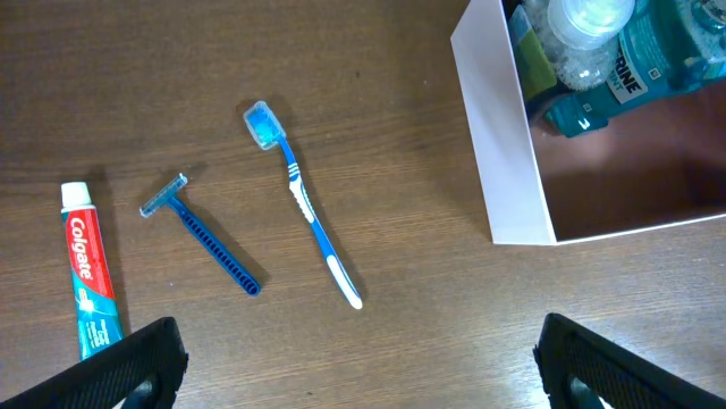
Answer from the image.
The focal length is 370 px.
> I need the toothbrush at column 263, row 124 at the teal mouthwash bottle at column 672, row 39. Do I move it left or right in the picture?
right
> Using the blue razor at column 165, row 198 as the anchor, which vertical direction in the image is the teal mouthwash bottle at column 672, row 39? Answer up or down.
up
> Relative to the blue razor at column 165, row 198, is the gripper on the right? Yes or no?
yes
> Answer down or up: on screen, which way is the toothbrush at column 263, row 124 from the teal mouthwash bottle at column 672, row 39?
down
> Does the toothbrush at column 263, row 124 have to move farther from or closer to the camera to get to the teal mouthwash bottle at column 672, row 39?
closer
